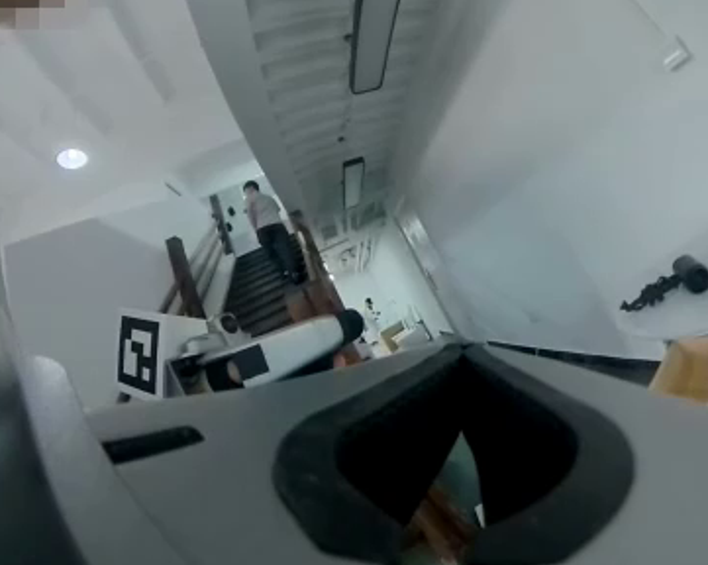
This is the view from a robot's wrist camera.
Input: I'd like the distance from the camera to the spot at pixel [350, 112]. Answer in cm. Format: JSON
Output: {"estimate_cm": 228.7}
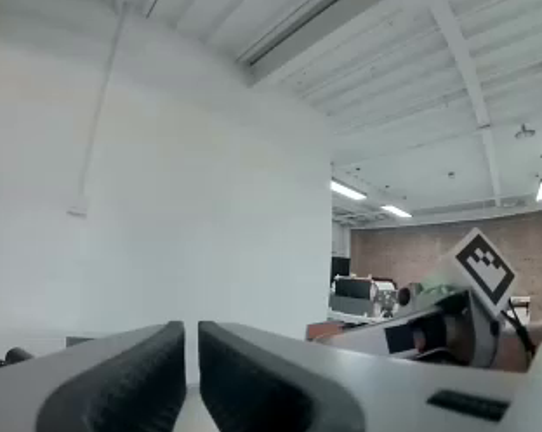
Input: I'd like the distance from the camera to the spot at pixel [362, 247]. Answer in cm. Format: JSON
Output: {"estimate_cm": 687.5}
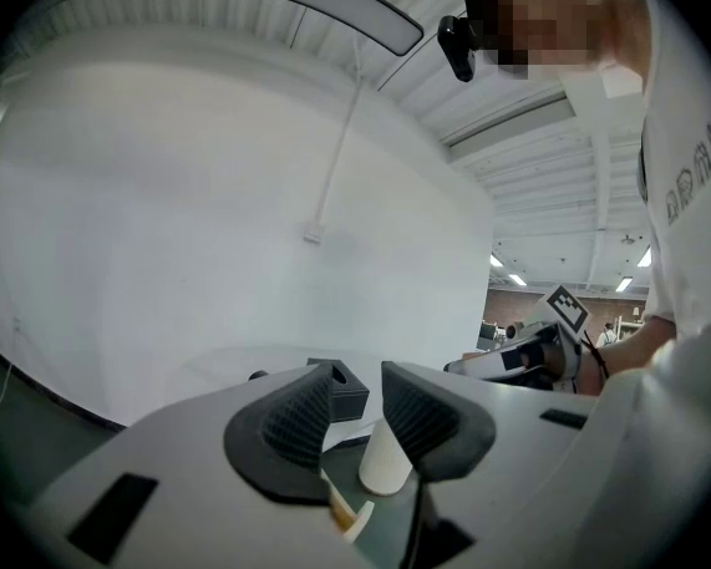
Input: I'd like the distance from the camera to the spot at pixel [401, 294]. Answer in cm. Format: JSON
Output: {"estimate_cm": 120.1}
